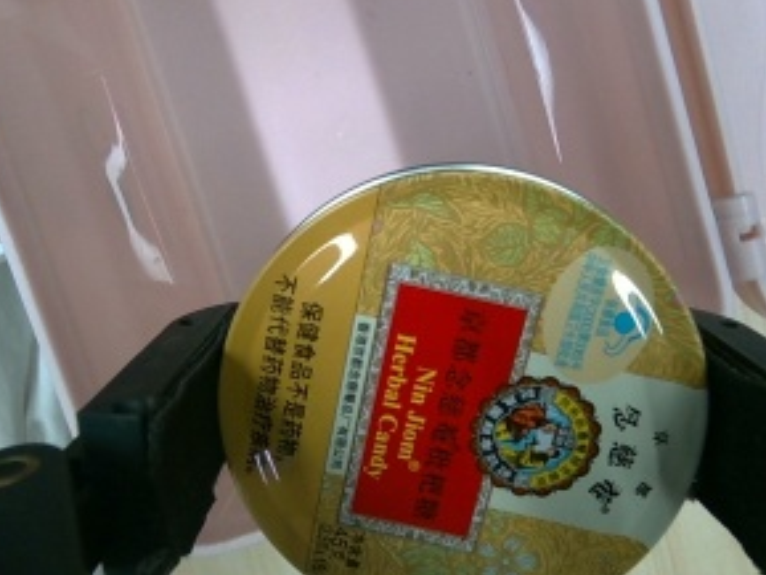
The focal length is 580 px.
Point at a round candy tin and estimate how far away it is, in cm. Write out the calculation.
Pixel: (465, 364)
Edges: (221, 392), (703, 392)
Apparent size = 703 - 221 = 482 px
Physical size ≈ 6.1 cm
Depth = focal length × physical size / apparent size = 580 × 6.1 / 482 = 7.3 cm
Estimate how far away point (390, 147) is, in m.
0.25
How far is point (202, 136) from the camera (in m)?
0.25
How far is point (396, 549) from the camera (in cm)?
7.5
